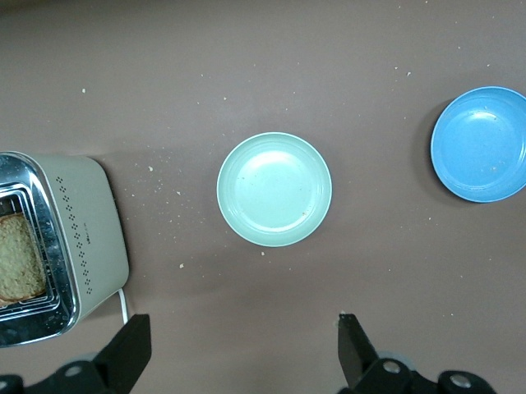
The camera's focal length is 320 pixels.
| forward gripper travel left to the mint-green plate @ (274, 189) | 411 millimetres |
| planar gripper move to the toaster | 251 millimetres to the left; 5 millimetres up |
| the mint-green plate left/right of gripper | Right |
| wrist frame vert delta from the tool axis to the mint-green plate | 47 millimetres up |
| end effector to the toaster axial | 298 millimetres |
